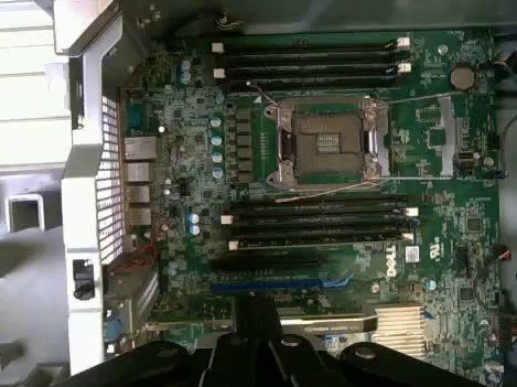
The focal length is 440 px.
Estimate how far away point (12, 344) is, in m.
0.37
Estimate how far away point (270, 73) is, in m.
0.36
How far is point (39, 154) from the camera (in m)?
0.38
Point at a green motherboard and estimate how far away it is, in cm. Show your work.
Position in the image: (215, 99)
Opposite edges: (151, 215), (499, 208)
Size in the image = √((499 − 151)² + (215 − 208)²) = 348 px
Real size ≈ 29.1 cm
Distance = focal length × real size ÷ size in the image = 440 × 29.1 ÷ 348 = 36.8 cm
